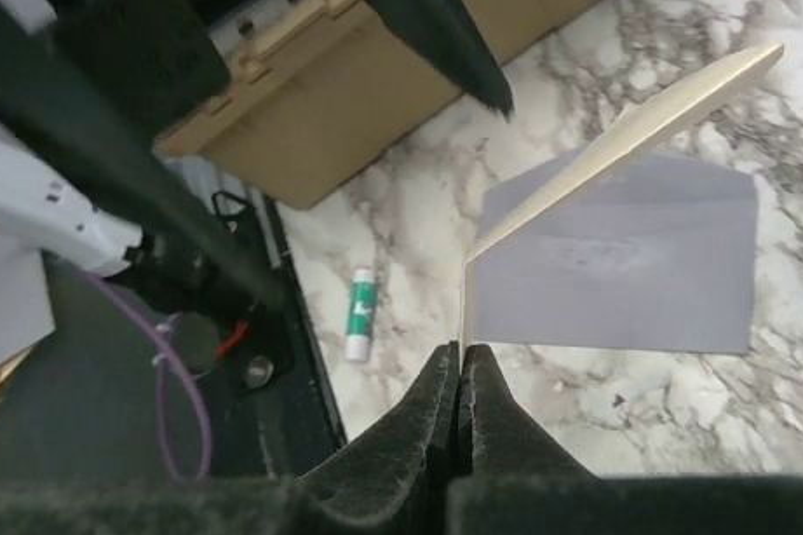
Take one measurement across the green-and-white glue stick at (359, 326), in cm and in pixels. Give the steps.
True size ≈ 8.2 cm
Endpoints: (355, 361), (366, 268)
Apparent size = sqrt((366 - 355)^2 + (361 - 268)^2) = 94 px
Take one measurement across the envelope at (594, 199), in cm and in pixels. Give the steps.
True size ≈ 21.8 cm
Endpoints: (484, 200), (754, 198)
Apparent size = sqrt((754 - 484)^2 + (200 - 198)^2) = 270 px
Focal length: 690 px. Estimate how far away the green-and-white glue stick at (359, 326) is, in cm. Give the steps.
Depth = focal length * true size / apparent size = 690 * 8.2 / 94 = 60.2 cm
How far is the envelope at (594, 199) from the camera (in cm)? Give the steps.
Depth = focal length * true size / apparent size = 690 * 21.8 / 270 = 55.7 cm
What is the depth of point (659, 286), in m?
0.49
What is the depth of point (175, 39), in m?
0.20
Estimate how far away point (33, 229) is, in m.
0.47
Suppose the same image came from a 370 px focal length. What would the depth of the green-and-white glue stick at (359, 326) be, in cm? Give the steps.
Depth = focal length * true size / apparent size = 370 * 8.2 / 94 = 32.3 cm
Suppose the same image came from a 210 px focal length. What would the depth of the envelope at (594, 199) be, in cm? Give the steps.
Depth = focal length * true size / apparent size = 210 * 21.8 / 270 = 17.0 cm
